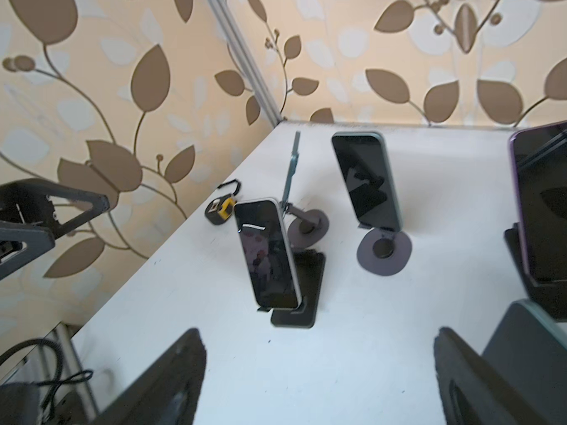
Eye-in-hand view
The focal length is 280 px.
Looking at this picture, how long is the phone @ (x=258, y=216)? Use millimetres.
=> 151 millimetres.
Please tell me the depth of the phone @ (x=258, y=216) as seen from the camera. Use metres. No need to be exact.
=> 0.37 metres.
